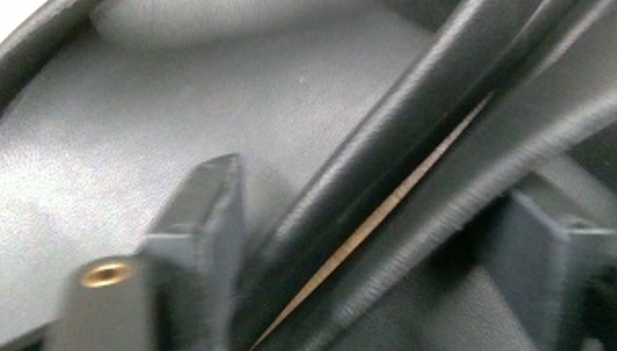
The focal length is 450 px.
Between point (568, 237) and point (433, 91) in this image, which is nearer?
point (568, 237)

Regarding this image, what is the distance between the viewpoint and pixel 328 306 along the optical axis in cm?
9.4

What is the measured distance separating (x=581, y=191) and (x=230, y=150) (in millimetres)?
95

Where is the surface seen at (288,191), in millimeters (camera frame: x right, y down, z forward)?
(-5, 4, 119)

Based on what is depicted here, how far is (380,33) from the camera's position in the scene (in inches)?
5.40

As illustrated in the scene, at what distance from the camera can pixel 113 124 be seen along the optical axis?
139 mm

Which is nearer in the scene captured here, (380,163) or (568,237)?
(568,237)

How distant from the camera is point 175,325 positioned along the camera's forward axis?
71 mm

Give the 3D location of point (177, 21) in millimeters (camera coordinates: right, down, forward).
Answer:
(-42, -49, 140)

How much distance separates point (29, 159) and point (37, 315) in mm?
48

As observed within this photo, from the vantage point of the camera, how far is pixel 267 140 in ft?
0.45

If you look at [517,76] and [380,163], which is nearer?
[380,163]

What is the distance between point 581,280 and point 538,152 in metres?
0.02

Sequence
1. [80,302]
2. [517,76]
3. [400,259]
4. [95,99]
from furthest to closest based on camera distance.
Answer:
[95,99] → [517,76] → [400,259] → [80,302]

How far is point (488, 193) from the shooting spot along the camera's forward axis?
0.08 m

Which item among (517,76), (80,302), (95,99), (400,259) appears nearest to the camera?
(80,302)

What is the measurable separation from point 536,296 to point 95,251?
11.4cm

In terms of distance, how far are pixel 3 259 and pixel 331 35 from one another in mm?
119

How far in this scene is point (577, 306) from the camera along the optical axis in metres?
0.07

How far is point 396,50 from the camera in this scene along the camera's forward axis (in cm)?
13.6

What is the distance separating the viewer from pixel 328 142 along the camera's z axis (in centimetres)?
13.4

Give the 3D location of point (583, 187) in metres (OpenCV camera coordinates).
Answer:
(0.068, 0.003, 0.108)

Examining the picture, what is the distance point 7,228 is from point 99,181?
30mm
